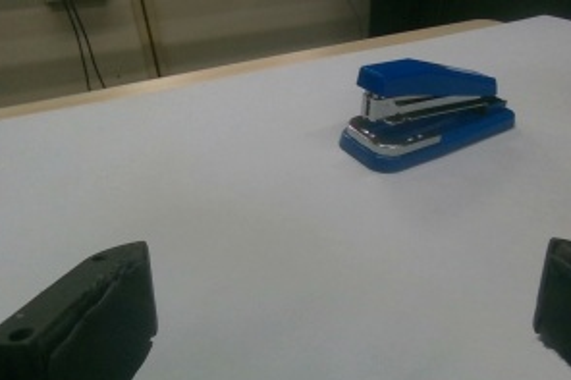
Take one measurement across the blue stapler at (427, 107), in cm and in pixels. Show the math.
Physical size ≈ 6.2 cm
Opposite edges: (427, 62), (427, 161)
Apparent size = 161 - 62 = 99 px
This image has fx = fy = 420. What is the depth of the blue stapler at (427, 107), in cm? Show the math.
Depth = focal length × physical size / apparent size = 420 × 6.2 / 99 = 26.3 cm
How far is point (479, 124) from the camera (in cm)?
30.0
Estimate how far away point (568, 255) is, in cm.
8.3
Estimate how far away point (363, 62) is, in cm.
44.2
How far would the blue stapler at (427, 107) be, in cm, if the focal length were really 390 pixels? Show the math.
Depth = focal length × physical size / apparent size = 390 × 6.2 / 99 = 24.4 cm
